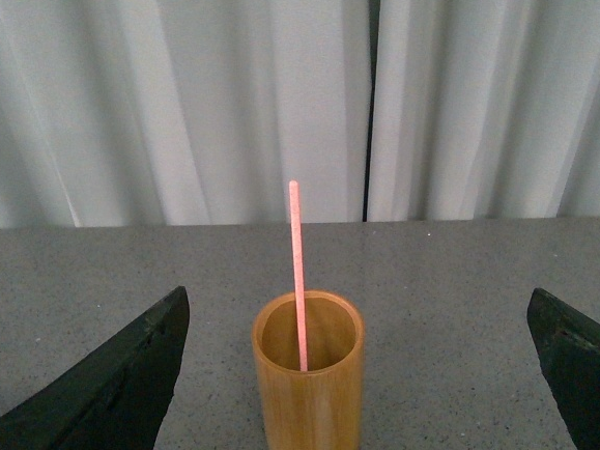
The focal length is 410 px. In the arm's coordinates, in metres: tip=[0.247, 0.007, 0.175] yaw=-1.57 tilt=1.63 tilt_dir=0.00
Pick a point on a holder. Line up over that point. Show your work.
Holder: pixel (308, 377)
Where the gripper would land: below the image
Gap right in the image: about -0.017 m
Gap up in the image: about 0.104 m
Image right, in the arm's axes = (cos(yaw), sin(yaw)) = (cos(-1.57), sin(-1.57)) = (0.001, -1.000)
Image up, in the arm's axes = (-sin(yaw), cos(yaw)) = (1.000, 0.001)
Move = gap right * image right + gap up * image up = -0.017 * (0.001, -1.000) + 0.104 * (1.000, 0.001) = (0.104, 0.017) m
New position = tip + move = (0.247, 0.007) + (0.104, 0.017) = (0.351, 0.024) m
Length of the move = sqrt(0.104^2 + 0.017^2) = 0.105 m
Lined up already (within 0.02 m)? 0.105 >= 0.02, so no
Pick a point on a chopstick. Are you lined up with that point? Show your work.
Chopstick: pixel (297, 269)
Where the gripper would land: below the image
Gap right in the image: about -0.026 m
Gap up in the image: about 0.179 m
Image right, in the arm's axes = (cos(yaw), sin(yaw)) = (cos(-1.57), sin(-1.57)) = (0.001, -1.000)
Image up, in the arm's axes = (-sin(yaw), cos(yaw)) = (1.000, 0.001)
Move = gap right * image right + gap up * image up = -0.026 * (0.001, -1.000) + 0.179 * (1.000, 0.001) = (0.179, 0.026) m
New position = tip + move = (0.247, 0.007) + (0.179, 0.026) = (0.426, 0.033) m
Length of the move = sqrt(0.179^2 + 0.026^2) = 0.181 m
Lined up (within 0.02 m)? 0.181 >= 0.02, so no
